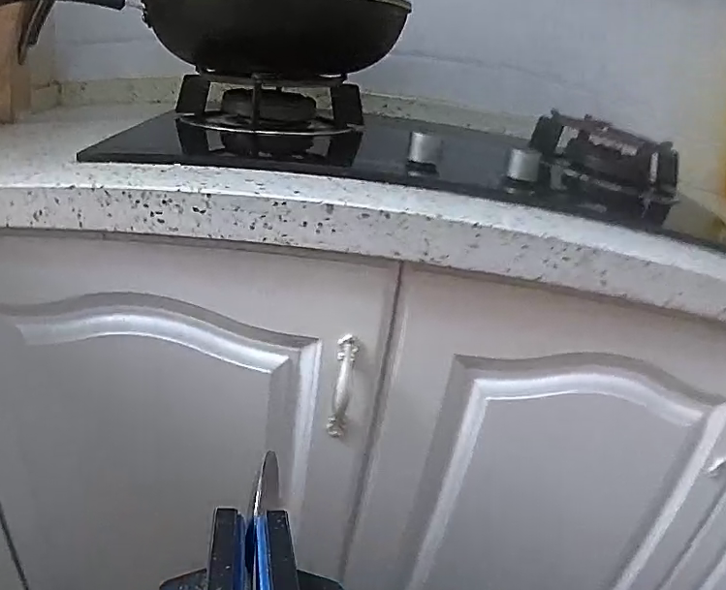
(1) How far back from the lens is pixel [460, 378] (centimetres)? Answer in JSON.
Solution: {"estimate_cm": 54.6}
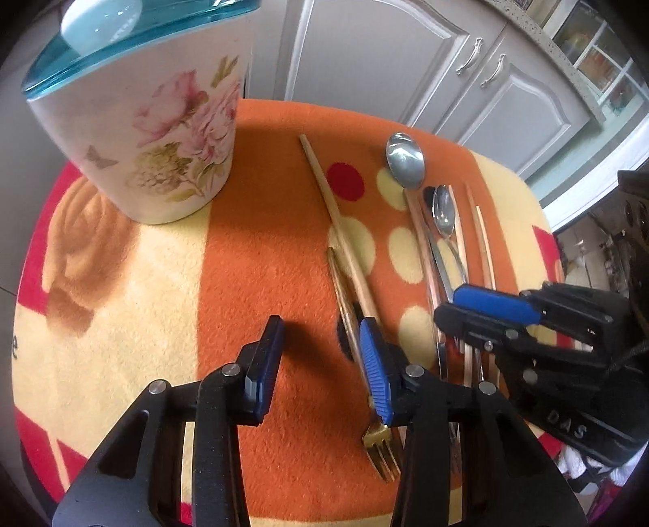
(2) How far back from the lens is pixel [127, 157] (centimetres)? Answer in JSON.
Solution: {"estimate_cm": 7.1}
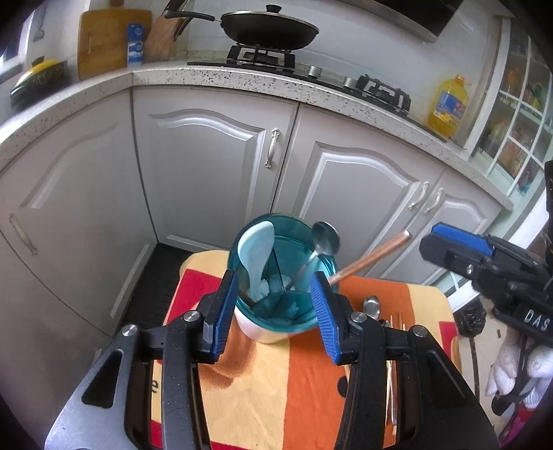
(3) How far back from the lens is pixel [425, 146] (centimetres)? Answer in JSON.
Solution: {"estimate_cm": 39.9}
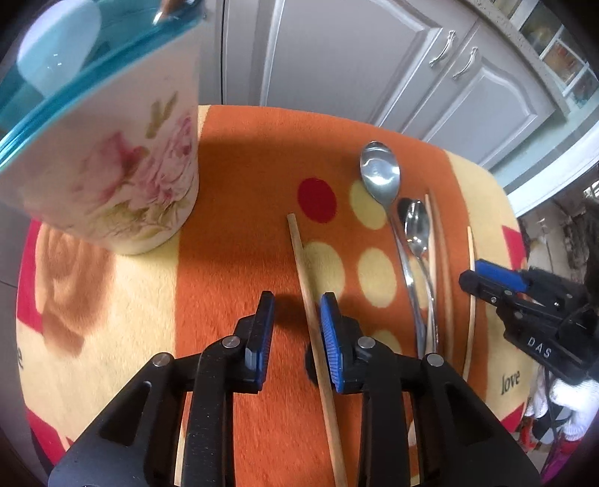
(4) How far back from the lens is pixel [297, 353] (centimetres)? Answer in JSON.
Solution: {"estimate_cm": 12.3}
